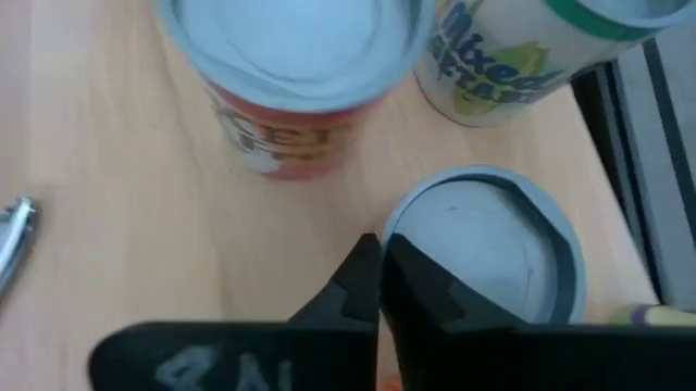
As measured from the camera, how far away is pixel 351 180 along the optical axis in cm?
16.0

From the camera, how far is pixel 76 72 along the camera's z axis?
0.191m

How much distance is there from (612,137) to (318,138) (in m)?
0.220

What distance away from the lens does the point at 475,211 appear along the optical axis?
0.119 metres

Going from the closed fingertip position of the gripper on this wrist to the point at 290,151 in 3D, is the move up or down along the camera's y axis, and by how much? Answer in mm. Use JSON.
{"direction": "up", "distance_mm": 32}

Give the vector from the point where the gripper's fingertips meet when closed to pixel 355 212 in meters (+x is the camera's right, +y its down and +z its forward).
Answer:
(-0.007, -0.011, 0.049)

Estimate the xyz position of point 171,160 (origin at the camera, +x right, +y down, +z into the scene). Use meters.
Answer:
(-0.096, -0.019, 0.192)

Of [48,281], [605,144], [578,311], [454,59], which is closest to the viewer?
[578,311]

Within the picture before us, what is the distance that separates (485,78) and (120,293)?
199 mm

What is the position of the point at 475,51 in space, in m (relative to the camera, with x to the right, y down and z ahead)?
(0.048, -0.053, 0.129)

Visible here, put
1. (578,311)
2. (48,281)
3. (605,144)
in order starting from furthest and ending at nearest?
(605,144) → (48,281) → (578,311)

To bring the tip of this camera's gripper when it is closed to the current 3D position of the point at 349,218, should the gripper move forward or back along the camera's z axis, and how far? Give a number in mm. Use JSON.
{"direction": "forward", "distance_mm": 48}

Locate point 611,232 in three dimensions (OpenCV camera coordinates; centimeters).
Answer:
(13.7, 2.0, 18.0)

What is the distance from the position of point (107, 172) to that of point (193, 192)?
0.045 m

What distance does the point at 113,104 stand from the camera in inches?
7.54

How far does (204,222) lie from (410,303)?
5.84 inches

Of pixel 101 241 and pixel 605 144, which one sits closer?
pixel 101 241

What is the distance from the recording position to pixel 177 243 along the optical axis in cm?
18.6

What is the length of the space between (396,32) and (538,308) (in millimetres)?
99

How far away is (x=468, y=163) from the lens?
172 mm

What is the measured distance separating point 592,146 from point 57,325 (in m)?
0.289

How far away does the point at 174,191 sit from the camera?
0.623ft

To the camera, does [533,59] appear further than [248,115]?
Yes

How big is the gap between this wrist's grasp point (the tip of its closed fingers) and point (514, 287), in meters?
0.048

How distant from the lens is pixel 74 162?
0.184 metres

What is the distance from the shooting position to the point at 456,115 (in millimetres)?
166

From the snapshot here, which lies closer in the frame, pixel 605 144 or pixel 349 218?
pixel 349 218
